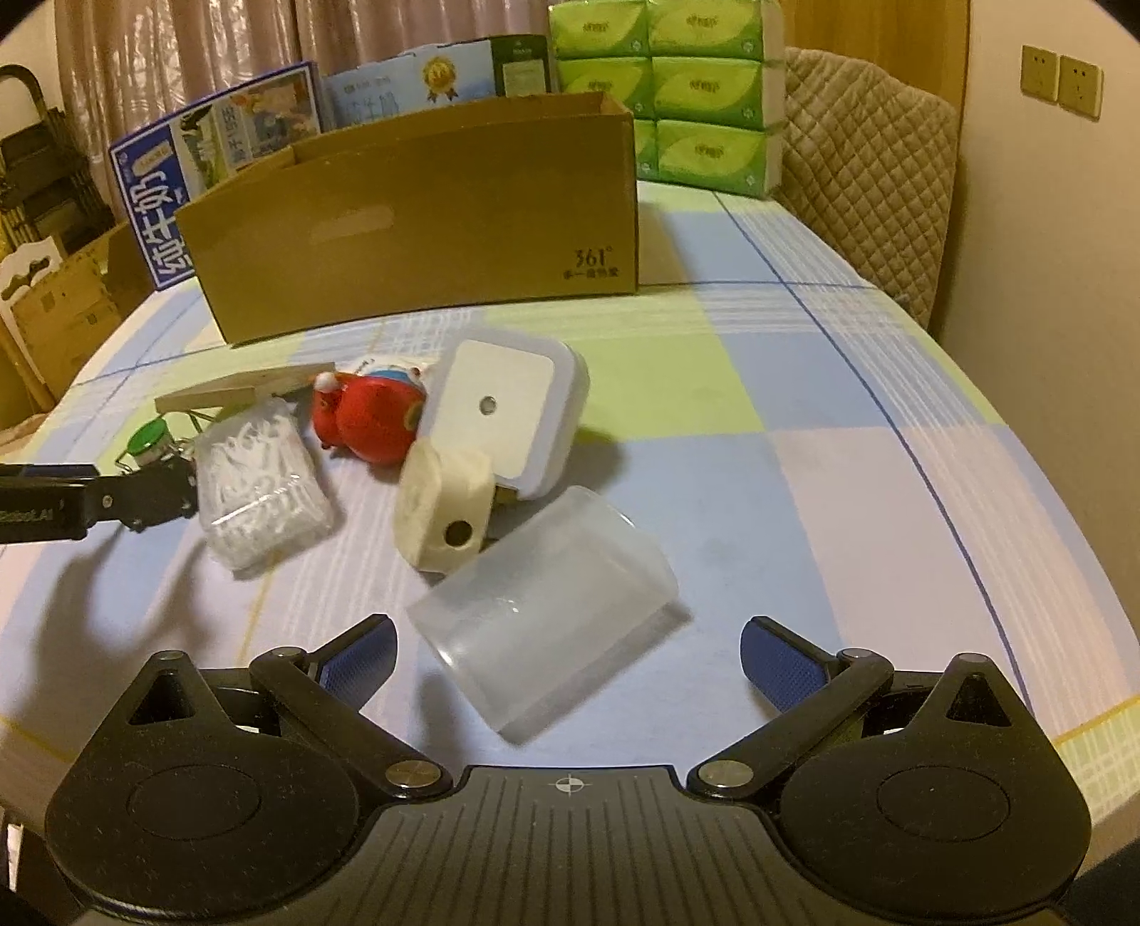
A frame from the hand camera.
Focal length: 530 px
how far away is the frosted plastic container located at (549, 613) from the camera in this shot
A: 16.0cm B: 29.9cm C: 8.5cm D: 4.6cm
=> A: 16.0cm
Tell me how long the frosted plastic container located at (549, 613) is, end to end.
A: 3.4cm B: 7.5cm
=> B: 7.5cm
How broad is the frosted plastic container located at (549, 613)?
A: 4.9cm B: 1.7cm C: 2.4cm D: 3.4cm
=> A: 4.9cm
